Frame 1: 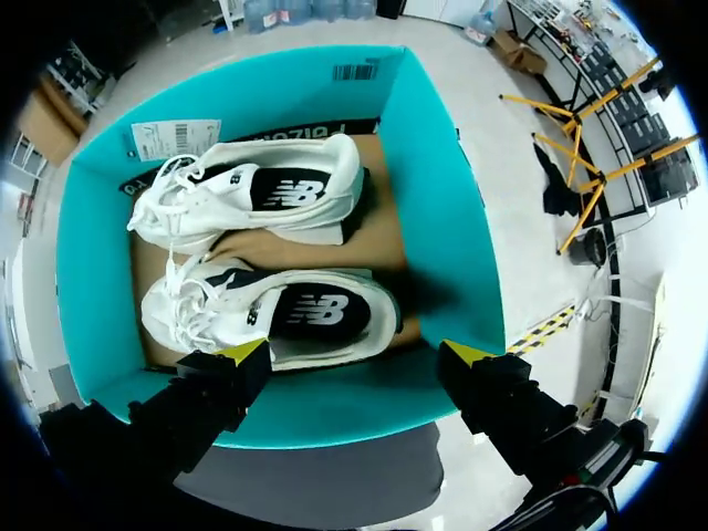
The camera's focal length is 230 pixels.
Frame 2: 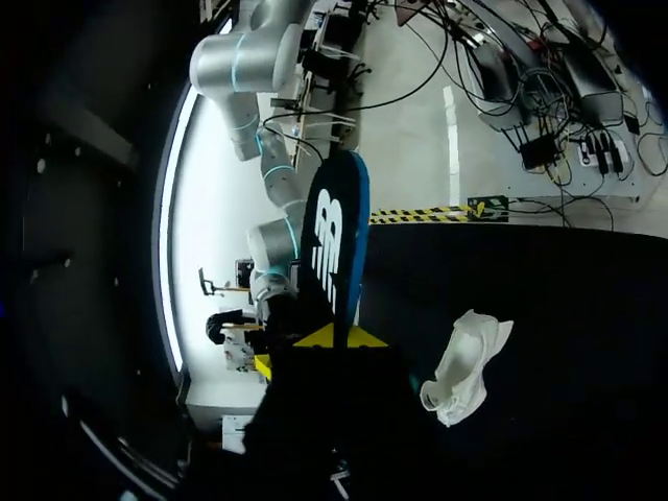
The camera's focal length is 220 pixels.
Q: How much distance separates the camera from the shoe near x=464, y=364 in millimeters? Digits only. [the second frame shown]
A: 286
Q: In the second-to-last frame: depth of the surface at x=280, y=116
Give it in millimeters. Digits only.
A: 211
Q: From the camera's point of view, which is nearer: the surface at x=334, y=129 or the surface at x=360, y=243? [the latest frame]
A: surface at x=360, y=243
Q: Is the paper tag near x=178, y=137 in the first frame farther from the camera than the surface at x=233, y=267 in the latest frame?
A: No
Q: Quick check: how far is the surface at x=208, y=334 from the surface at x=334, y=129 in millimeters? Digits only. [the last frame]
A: 3477
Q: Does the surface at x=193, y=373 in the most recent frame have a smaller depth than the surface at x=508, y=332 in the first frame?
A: No
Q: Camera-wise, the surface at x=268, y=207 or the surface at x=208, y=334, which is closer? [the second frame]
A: surface at x=208, y=334
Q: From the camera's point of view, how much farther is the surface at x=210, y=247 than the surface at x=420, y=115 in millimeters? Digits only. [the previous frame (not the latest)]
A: 81
